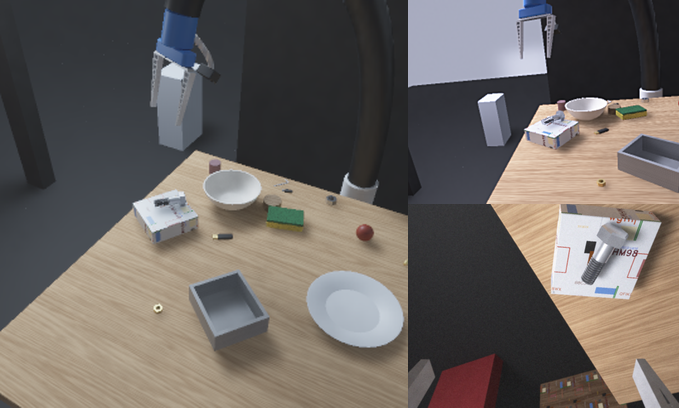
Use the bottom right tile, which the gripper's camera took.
From the camera's point of view, is the bolt near (603,250) or pixel (447,227) farther away?
Pixel (447,227).

I want to know how far the box near (585,242) is from the camera. Roughly is fine. Spell it out.
Eleven inches.

What's the depth of pixel (631,244) in this frame? Roughly is fine. Spell it out.
Eleven inches.

